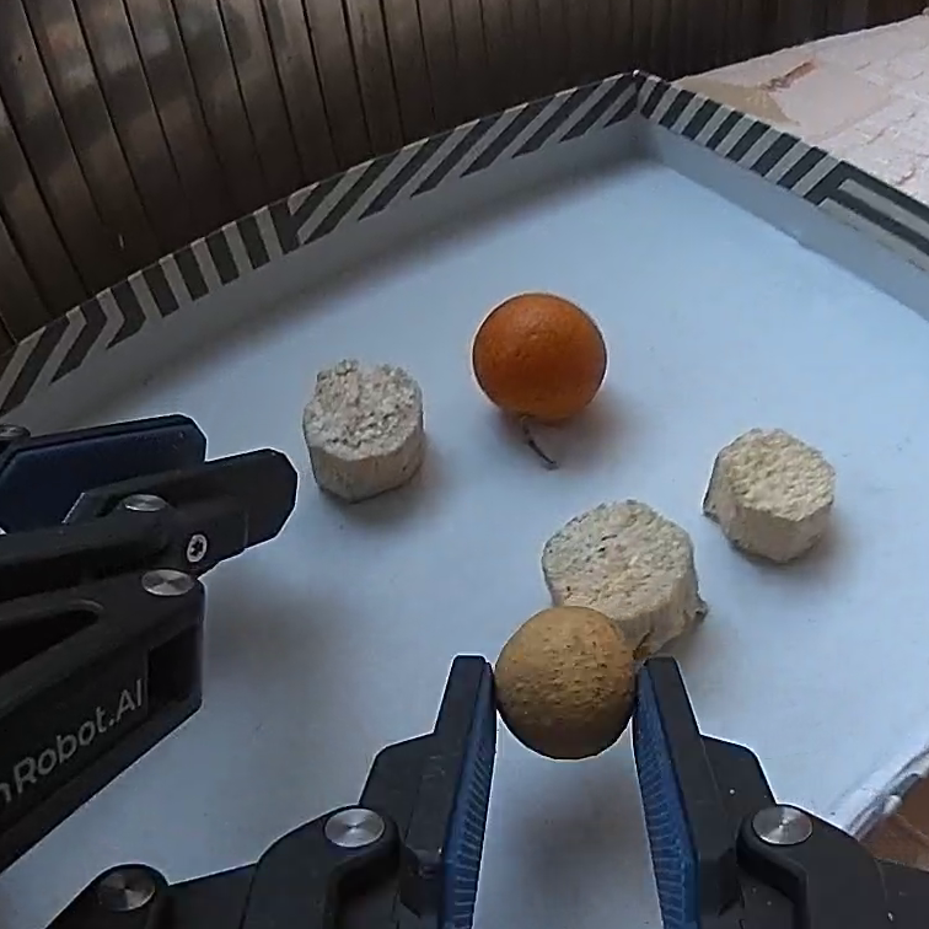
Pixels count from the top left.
Query: Would the pale rough chunk at <772, 490> make it through a 0.52 inches-wide passage?
Result: nope
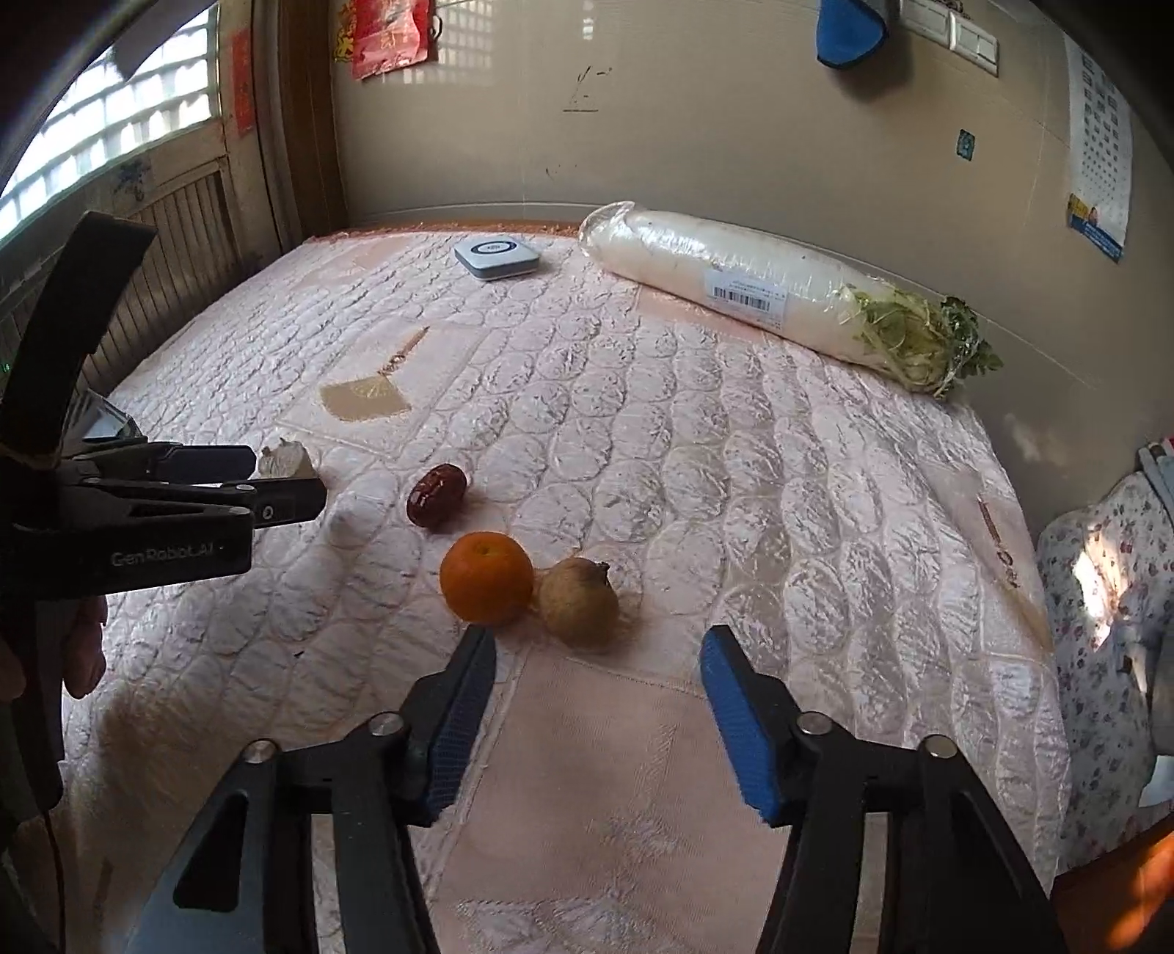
Query: Would the small round tan fruit at <577, 597> make it through a 0.4 inches-wide passage?
Result: nope
